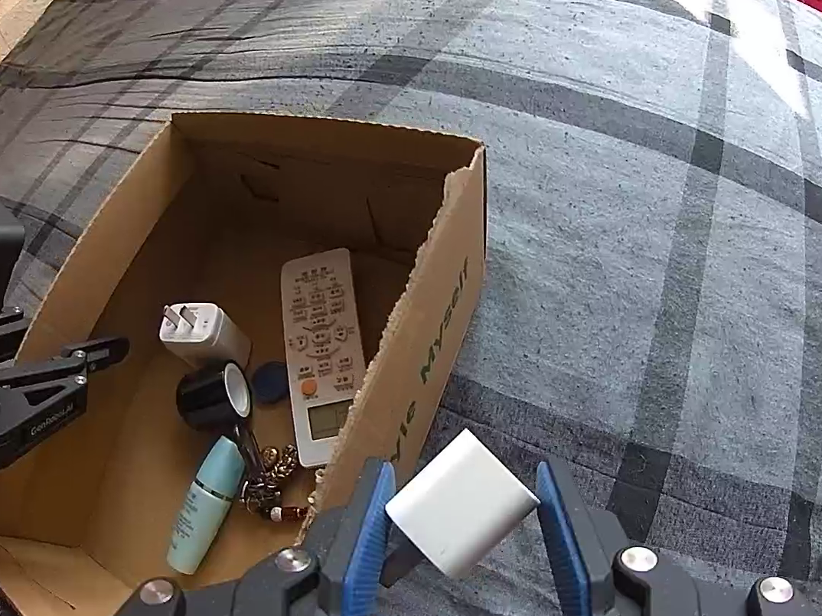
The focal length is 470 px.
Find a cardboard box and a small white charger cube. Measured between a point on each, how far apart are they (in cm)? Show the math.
Cardboard box: at (226, 196), depth ~ 30.1 cm
Small white charger cube: at (464, 500), depth ~ 10.6 cm
Difference across the image ~ 22.9 cm
Depth difference = 30.1 - 10.6 = 19.5 cm
Total distance = sqrt(difference across the image**2 + depth difference**2) = sqrt(22.9**2 + 19.5**2) = 30.1 cm
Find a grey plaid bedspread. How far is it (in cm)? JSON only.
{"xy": [724, 313], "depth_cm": 28.5}
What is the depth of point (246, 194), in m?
0.297
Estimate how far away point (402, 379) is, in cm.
18.6
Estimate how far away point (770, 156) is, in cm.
34.9
